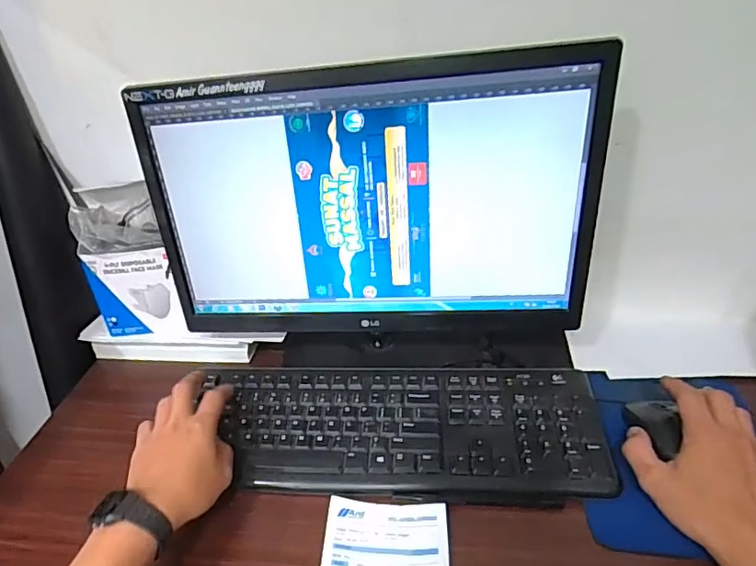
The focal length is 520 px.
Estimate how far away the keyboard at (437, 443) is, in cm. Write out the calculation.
Edges: (219, 435), (604, 435)
True size ≈ 39.5 cm
Apparent size = 604 − 219 = 385 px
Depth = focal length × true size / apparent size = 520 × 39.5 / 385 = 53.4 cm
